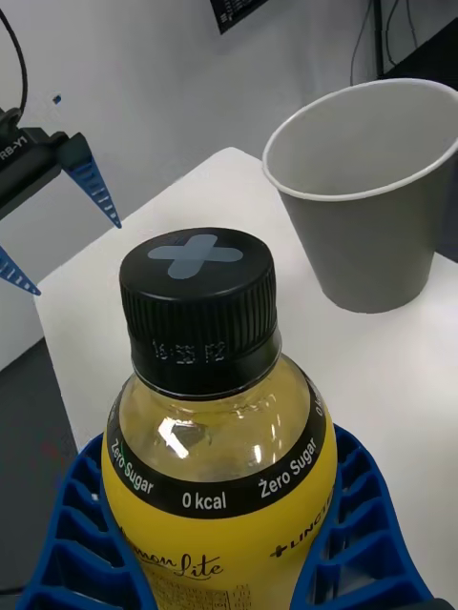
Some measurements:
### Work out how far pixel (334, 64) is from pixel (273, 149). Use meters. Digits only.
1.88

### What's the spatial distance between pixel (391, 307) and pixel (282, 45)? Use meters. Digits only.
1.72

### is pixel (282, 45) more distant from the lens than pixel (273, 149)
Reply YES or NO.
YES

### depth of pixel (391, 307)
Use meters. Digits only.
0.51

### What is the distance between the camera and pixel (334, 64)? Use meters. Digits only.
1.91

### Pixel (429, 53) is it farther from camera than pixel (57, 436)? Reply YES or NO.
YES

